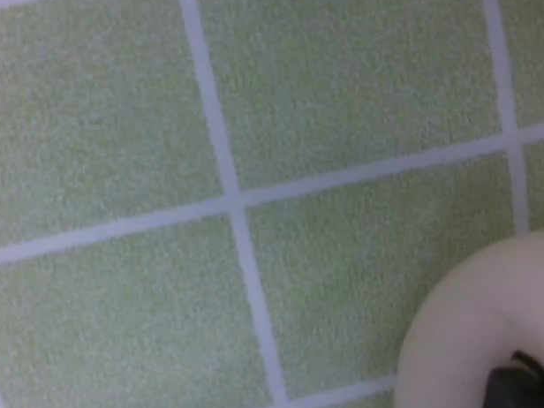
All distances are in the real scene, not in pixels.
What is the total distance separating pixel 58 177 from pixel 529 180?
3.13 inches

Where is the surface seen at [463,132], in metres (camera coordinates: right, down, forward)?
(0.032, -0.012, 0.136)

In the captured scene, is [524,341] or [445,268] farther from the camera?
[445,268]

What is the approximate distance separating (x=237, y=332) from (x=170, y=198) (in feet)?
0.087

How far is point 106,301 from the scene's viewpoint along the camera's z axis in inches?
5.23

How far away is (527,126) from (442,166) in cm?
1.6

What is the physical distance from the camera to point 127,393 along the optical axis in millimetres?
137

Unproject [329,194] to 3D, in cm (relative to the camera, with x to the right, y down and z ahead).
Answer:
(1.0, -0.2, 13.5)

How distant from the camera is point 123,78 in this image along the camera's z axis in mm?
126

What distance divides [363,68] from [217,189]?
3.1 centimetres

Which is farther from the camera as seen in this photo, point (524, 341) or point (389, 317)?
point (389, 317)

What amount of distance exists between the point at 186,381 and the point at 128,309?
0.055ft

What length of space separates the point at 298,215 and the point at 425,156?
0.023 metres

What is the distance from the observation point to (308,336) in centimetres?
13.9

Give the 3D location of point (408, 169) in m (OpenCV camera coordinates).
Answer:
(0.023, -0.006, 0.136)

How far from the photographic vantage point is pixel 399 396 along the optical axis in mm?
137

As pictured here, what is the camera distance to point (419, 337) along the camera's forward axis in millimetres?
134

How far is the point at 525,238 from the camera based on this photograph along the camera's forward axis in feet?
0.438

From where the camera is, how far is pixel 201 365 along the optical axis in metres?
0.138

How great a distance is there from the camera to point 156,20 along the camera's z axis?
4.92 inches
